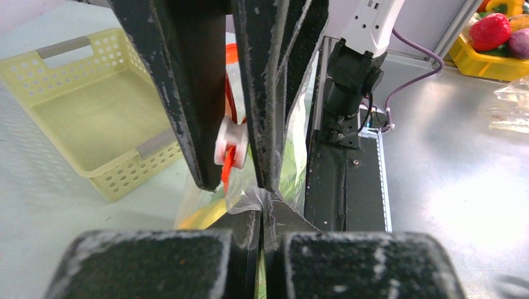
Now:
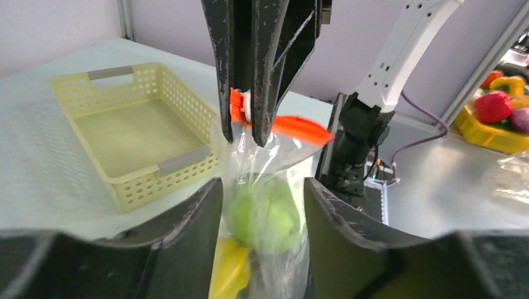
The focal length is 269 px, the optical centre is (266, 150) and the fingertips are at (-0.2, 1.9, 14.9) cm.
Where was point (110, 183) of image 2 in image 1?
[88, 177]
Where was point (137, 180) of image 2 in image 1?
[117, 168]
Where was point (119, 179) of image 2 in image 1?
[97, 172]
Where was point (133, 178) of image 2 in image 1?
[112, 167]
